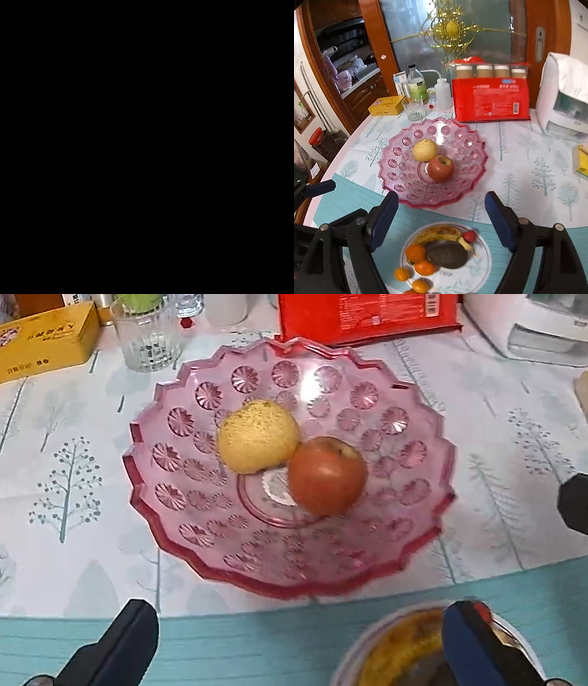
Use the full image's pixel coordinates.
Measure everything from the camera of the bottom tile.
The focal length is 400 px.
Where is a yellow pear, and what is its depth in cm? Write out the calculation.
Pixel: (257, 436)
Endpoints: (217, 447), (297, 424)
Apparent size = √((297 − 217)² + (447 − 424)²) = 83 px
Actual size ≈ 7.2 cm
Distance from the camera = focal length × actual size ÷ apparent size = 400 × 7.2 ÷ 83 = 34.7 cm
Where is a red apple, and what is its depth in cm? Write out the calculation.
Pixel: (326, 475)
Endpoints: (291, 456), (359, 497)
Apparent size = √((359 − 291)² + (497 − 456)²) = 79 px
Actual size ≈ 6.6 cm
Distance from the camera = focal length × actual size ÷ apparent size = 400 × 6.6 ÷ 79 = 33.4 cm
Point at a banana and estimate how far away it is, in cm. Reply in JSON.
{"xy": [381, 668], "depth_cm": 25.9}
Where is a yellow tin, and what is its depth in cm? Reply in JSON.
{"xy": [39, 345], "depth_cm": 42.9}
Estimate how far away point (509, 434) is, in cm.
44.0
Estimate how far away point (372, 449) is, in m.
0.38
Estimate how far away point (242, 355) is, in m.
0.39
